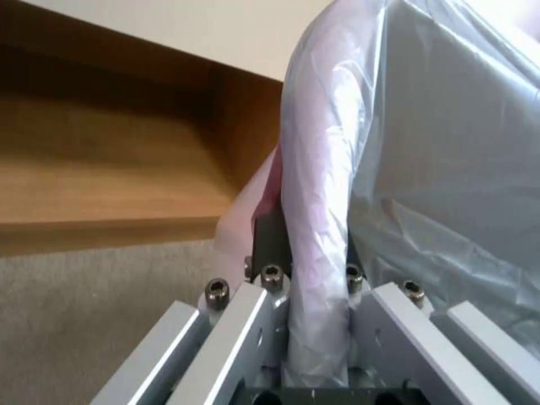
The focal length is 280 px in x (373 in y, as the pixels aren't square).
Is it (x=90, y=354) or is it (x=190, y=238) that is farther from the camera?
(x=190, y=238)

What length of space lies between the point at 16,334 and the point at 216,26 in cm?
36.5

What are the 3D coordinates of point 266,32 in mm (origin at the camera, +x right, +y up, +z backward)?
(-5, 145, -310)

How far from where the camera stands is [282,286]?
102mm

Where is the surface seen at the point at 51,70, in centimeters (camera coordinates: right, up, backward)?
(-38.9, 17.7, -48.2)

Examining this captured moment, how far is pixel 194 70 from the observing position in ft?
2.085

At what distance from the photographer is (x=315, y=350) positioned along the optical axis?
0.305ft

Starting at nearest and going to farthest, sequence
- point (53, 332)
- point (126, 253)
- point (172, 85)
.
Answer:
point (53, 332) < point (126, 253) < point (172, 85)

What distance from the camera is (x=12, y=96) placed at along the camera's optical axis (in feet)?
1.368

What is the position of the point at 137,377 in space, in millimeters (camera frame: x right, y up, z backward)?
(-33, -33, -68)

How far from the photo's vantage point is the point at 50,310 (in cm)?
35.9

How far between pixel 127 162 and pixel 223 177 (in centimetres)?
16.9

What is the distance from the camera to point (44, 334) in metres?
0.344

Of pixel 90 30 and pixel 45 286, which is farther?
pixel 90 30

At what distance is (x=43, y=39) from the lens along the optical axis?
1.574 ft

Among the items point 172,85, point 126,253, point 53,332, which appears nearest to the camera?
point 53,332

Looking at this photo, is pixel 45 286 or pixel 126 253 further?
pixel 126 253

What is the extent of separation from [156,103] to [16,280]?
327 millimetres

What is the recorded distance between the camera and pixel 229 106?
58.0cm

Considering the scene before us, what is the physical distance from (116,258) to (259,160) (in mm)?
260

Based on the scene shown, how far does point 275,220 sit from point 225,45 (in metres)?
0.226

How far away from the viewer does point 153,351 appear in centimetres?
7.5

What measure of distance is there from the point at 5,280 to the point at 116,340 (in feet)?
0.487
